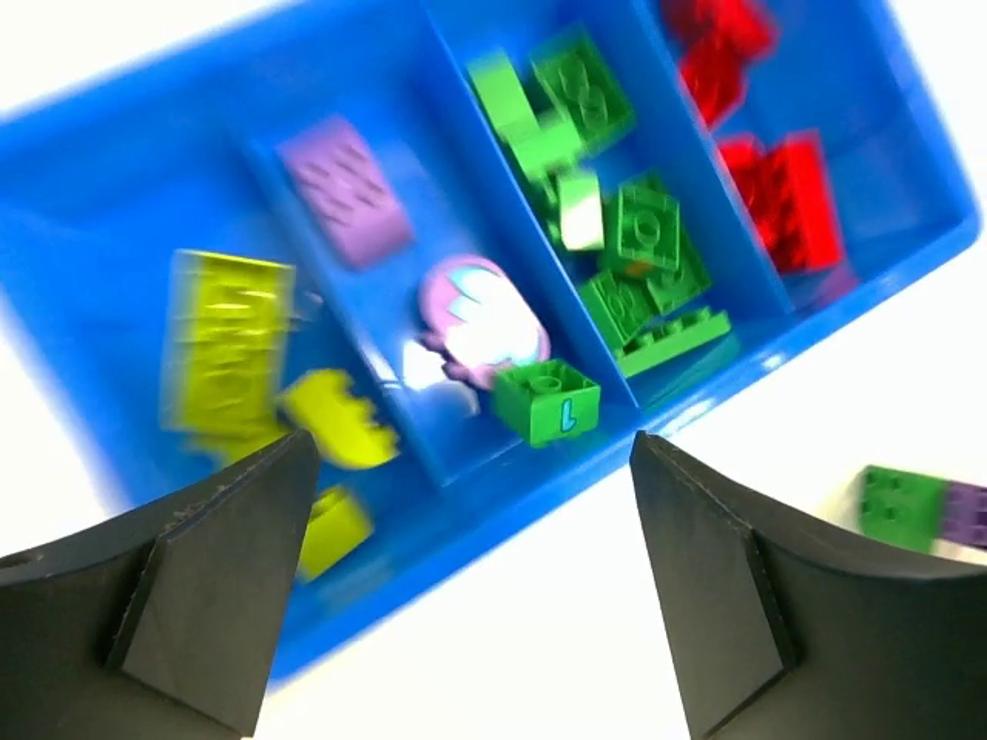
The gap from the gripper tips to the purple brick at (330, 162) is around seventeen centimetres.
